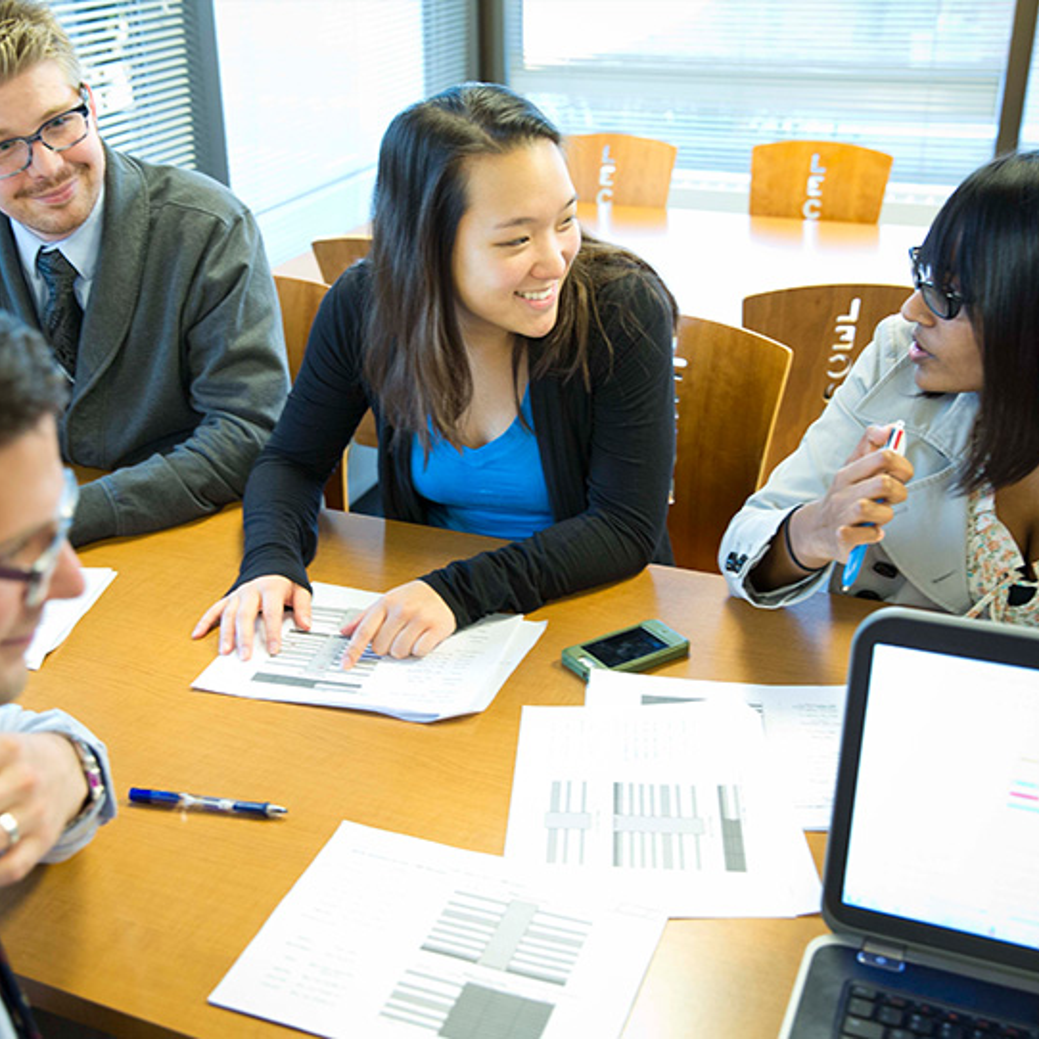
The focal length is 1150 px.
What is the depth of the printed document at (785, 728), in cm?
123.6
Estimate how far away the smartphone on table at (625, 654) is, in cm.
135.4
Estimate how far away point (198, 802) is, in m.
1.17
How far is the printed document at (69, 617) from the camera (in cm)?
152.9
